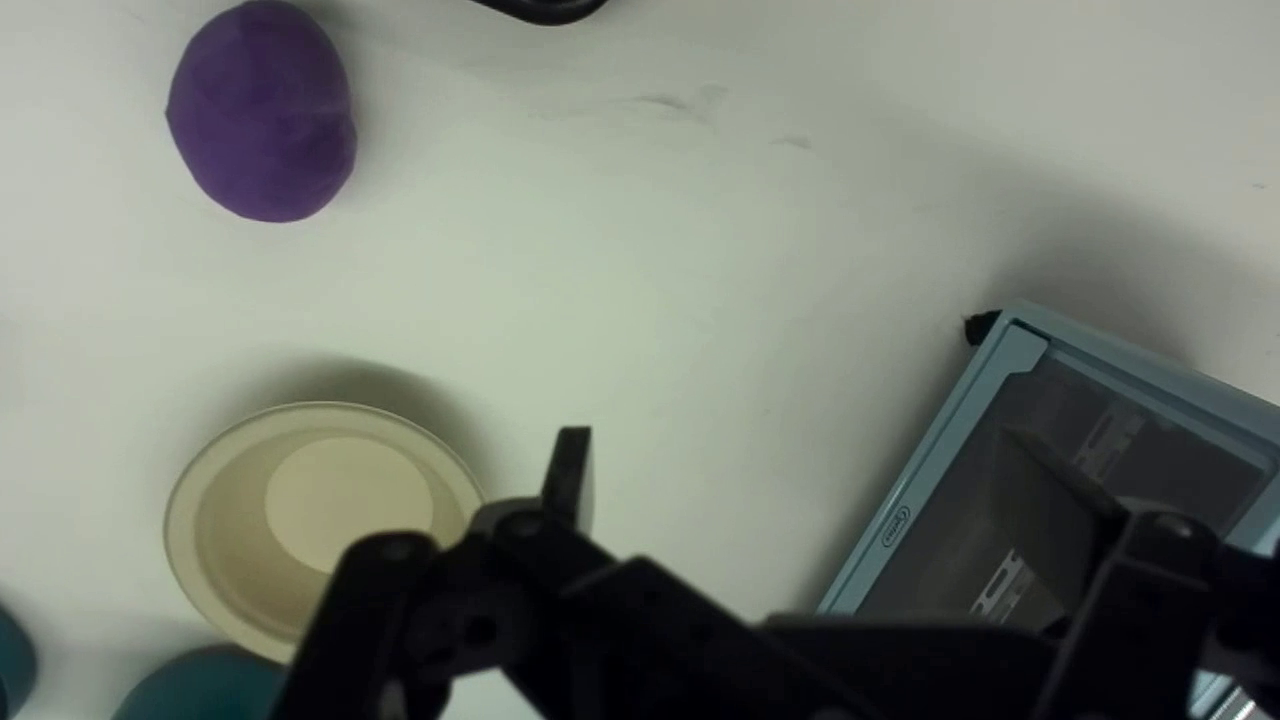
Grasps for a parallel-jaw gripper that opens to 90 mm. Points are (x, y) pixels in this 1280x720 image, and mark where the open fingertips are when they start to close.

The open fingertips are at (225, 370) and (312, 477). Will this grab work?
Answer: Yes

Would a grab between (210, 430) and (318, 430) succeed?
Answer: No

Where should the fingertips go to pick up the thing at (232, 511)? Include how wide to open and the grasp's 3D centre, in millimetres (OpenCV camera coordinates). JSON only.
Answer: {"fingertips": [[228, 392], [300, 466]], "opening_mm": 52, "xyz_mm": [-195, 36, 379]}

